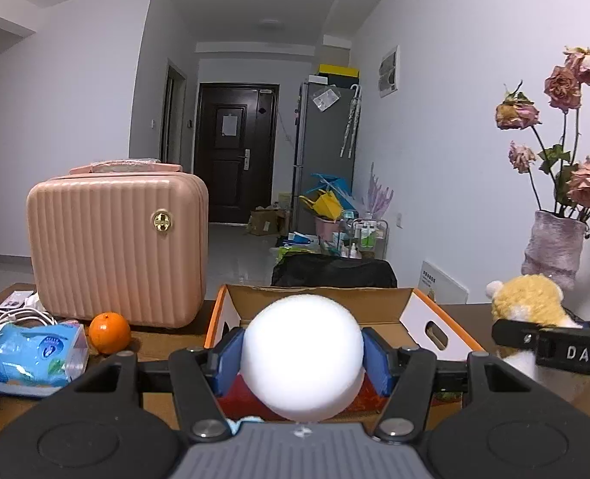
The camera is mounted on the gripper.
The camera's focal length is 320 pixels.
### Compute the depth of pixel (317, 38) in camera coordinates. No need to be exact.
Roughly 3.59 metres.

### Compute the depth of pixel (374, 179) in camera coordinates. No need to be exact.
Roughly 2.35 metres.

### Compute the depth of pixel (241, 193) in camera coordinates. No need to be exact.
Roughly 4.66 metres.

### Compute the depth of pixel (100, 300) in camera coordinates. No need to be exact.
Roughly 0.42 metres.

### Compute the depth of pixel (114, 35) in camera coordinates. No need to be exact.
Roughly 2.02 metres.

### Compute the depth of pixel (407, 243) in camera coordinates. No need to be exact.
Roughly 1.73 metres.

